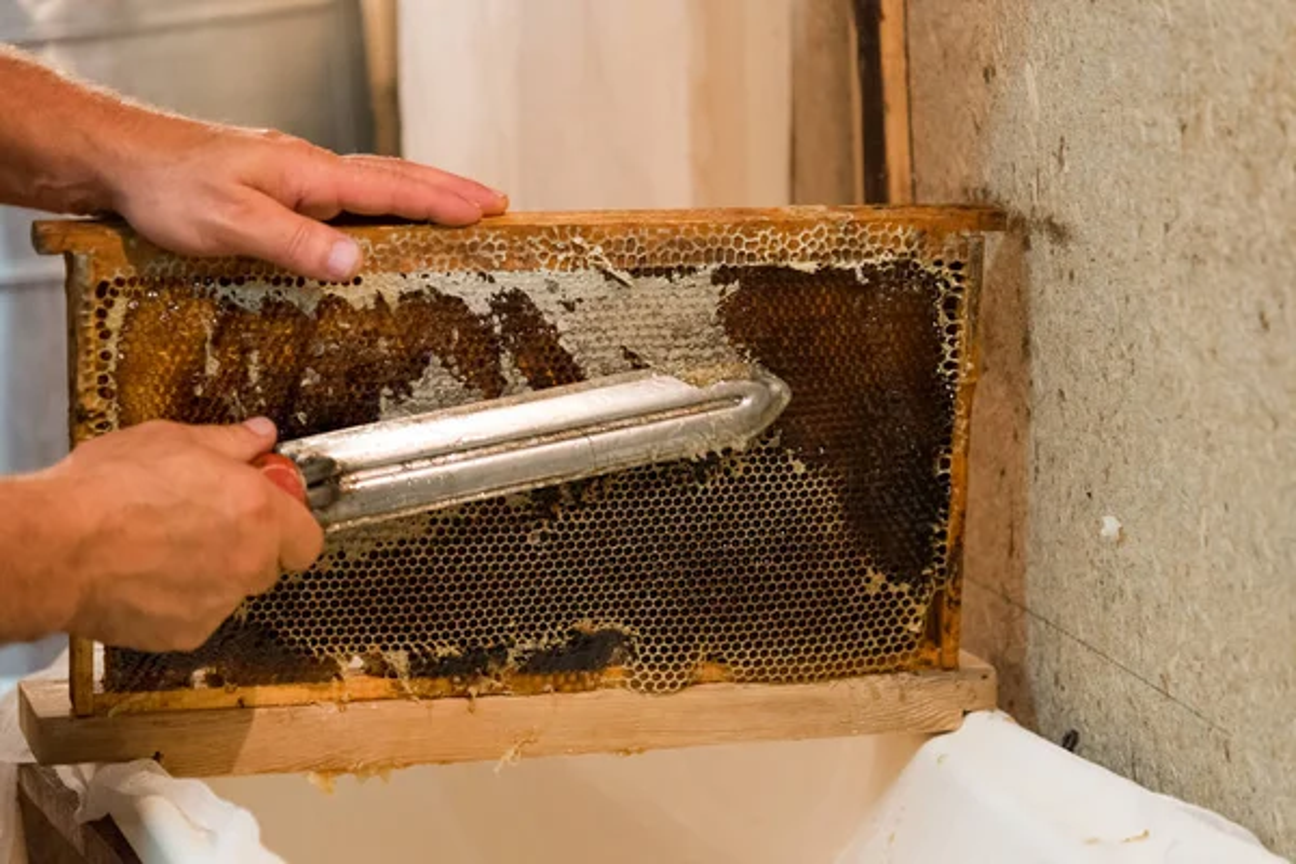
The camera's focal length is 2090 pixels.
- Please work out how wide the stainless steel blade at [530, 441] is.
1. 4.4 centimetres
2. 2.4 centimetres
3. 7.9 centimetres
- 1.
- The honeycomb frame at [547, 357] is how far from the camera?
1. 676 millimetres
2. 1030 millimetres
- 2.
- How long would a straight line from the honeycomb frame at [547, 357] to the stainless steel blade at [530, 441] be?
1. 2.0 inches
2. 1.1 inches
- 1.
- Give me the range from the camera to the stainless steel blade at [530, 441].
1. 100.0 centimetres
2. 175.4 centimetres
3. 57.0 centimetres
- 1.
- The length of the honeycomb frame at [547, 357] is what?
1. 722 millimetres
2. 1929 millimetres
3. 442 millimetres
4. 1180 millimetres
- 3.
